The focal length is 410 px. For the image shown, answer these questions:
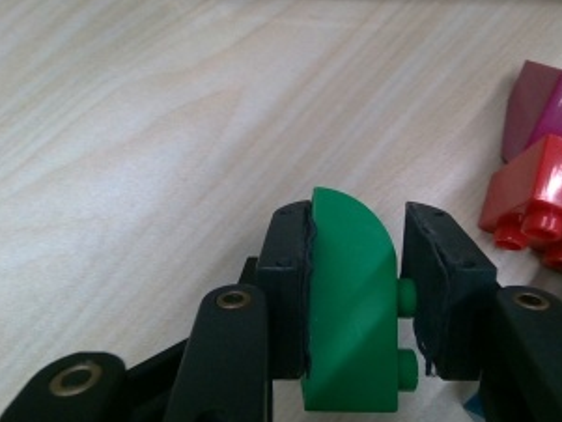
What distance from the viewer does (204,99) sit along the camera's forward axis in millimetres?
137

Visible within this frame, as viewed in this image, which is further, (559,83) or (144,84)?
(144,84)

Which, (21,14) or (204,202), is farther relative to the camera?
(21,14)

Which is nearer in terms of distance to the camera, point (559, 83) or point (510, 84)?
point (559, 83)

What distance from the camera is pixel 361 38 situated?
14.0 cm

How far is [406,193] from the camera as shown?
0.410 feet

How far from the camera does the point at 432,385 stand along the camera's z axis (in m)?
0.110

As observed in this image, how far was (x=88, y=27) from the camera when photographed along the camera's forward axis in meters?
0.146

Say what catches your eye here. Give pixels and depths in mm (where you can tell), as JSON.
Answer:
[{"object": "table", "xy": [116, 133], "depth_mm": 135}, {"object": "green block", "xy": [350, 301]}]

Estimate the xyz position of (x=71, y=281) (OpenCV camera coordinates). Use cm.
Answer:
(-6.0, 2.0, 12.3)

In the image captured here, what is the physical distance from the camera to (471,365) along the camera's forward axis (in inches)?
2.95

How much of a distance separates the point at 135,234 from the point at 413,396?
0.093 metres

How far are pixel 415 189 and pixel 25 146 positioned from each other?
123 millimetres

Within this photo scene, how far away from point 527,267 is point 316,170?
0.236 feet

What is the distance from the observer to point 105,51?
0.143 m

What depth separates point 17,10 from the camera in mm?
148

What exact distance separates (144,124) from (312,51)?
0.061 metres

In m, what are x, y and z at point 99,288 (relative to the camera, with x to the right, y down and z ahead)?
(-0.052, 0.022, 0.122)
